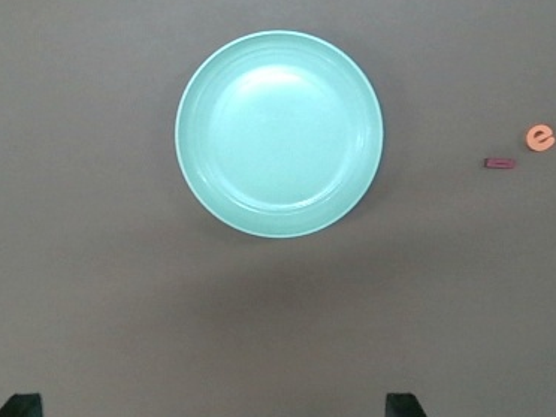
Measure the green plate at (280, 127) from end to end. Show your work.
Physical size: about 19.7 cm
Edges: (278, 30), (278, 236)
Apparent size = 236 - 30 = 206 px
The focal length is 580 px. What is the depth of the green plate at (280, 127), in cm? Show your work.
Distance = focal length * physical size / apparent size = 580 * 19.7 / 206 = 55.5 cm
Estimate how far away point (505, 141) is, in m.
0.565
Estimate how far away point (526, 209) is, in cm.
57.6
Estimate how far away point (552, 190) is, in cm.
57.1
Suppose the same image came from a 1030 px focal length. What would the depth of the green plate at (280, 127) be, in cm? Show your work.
Distance = focal length * physical size / apparent size = 1030 * 19.7 / 206 = 98.5 cm
